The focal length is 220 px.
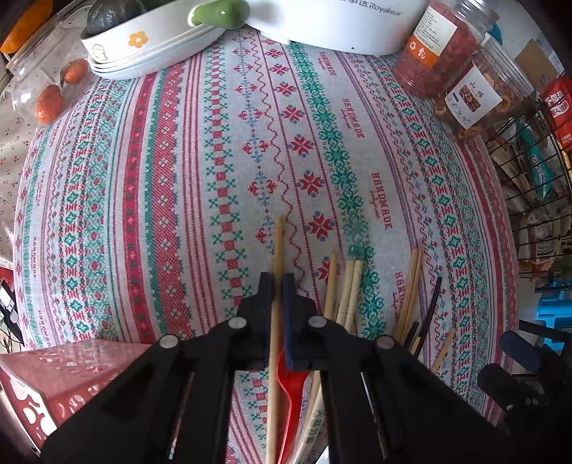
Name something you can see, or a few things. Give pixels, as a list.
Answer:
- white cooker (340, 24)

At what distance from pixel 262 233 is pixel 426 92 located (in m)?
0.214

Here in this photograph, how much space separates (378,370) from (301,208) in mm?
99

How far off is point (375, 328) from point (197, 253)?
12.1 centimetres

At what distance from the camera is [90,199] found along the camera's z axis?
4.91 inches

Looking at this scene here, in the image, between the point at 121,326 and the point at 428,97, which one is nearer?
the point at 121,326

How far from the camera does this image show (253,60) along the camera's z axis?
15.9 cm

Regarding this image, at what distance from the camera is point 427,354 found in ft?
0.373

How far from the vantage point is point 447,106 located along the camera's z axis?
138 mm

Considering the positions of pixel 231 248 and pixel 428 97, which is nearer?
pixel 231 248

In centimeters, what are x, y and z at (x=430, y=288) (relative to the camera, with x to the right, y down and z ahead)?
(11.1, 4.6, 12.5)

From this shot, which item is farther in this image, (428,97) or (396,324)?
(428,97)

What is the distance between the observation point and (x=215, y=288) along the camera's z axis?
0.395 feet

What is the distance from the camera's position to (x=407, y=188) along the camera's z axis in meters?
0.141

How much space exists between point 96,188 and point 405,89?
0.977 ft

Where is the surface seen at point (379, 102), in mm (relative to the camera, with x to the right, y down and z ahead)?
(91, -107, 156)

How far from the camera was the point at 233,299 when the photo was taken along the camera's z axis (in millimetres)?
120

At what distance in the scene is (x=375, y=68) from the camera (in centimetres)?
16.8
